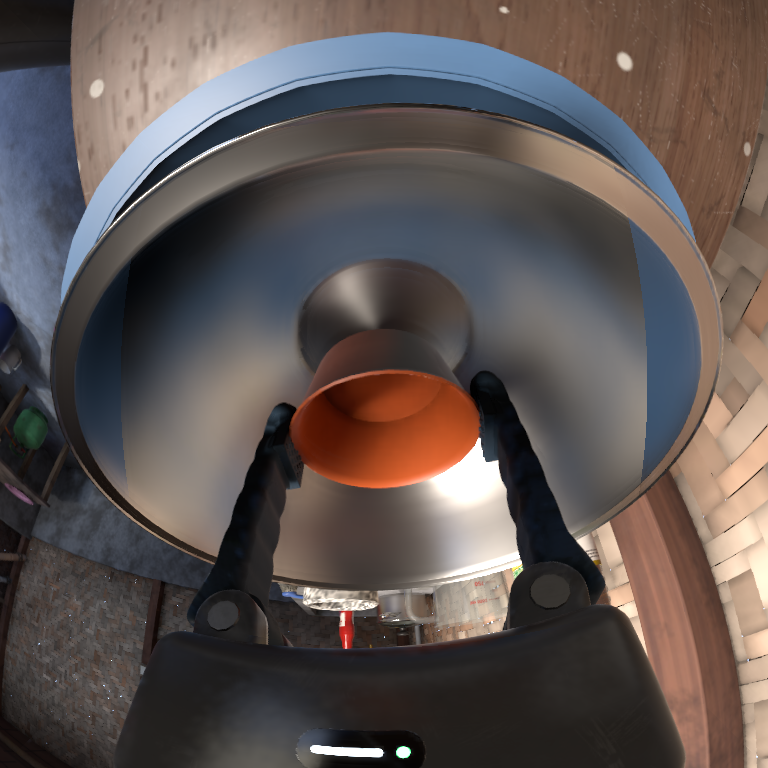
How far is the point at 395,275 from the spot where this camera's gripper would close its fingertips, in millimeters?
77

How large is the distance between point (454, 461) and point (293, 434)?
8.6cm

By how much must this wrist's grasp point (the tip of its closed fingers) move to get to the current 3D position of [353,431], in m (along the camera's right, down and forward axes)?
(-0.020, 0.012, 0.025)

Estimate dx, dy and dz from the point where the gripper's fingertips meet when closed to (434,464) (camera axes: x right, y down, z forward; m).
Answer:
(0.027, 0.029, 0.008)

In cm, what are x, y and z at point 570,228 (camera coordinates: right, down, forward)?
(5.9, -4.9, 8.7)

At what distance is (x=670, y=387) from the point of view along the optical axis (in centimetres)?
9.8

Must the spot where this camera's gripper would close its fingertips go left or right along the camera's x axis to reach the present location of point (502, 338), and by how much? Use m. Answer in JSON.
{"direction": "right", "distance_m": 0.071}

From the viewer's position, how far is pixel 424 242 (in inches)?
5.98

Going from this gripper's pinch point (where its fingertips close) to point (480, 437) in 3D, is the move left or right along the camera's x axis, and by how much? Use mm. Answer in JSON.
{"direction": "right", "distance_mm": 44}

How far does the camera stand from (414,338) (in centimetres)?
15.9

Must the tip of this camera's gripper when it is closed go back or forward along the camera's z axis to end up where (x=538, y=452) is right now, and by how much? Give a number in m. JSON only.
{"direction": "forward", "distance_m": 0.027}

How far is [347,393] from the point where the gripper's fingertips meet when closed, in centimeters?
2.9

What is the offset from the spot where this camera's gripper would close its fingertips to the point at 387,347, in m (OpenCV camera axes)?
(0.000, -0.033, -0.032)

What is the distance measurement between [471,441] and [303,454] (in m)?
0.085

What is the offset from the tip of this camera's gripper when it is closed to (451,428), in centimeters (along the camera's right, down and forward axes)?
(3.6, 0.8, 0.4)

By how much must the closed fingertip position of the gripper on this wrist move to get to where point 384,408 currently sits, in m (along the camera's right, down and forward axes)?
(-0.001, -0.002, 0.026)

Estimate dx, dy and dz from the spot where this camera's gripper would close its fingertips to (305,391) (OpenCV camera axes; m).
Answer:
(-0.055, -0.012, 0.051)

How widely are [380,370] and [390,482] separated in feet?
0.291

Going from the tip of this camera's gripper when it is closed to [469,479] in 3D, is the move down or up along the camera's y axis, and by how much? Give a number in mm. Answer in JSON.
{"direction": "down", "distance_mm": 53}

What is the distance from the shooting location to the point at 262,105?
0.163 feet
